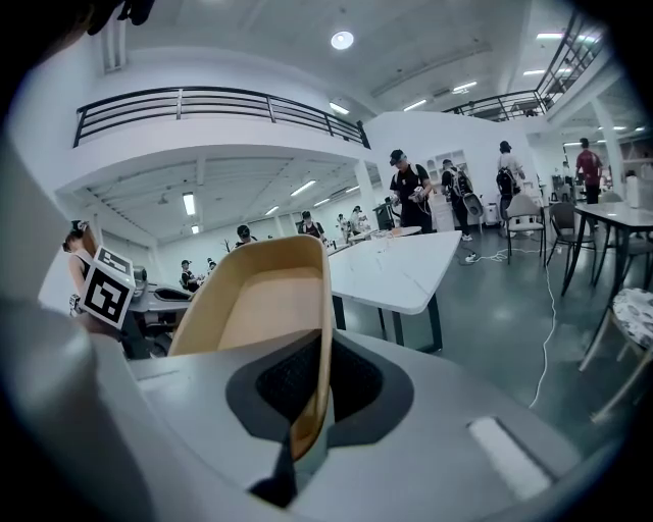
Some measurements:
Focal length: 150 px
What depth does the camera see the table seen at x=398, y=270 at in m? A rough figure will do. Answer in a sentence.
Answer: From the viewpoint of this photo, the table seen at x=398, y=270 is 0.5 m away.
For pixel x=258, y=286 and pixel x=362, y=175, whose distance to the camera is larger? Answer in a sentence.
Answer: Looking at pixel x=258, y=286 and pixel x=362, y=175, the one further back is pixel x=362, y=175.
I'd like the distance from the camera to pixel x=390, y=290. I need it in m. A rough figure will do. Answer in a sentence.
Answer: The distance between the camera and pixel x=390, y=290 comes out to 0.4 m.
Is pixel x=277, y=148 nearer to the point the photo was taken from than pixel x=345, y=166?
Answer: yes
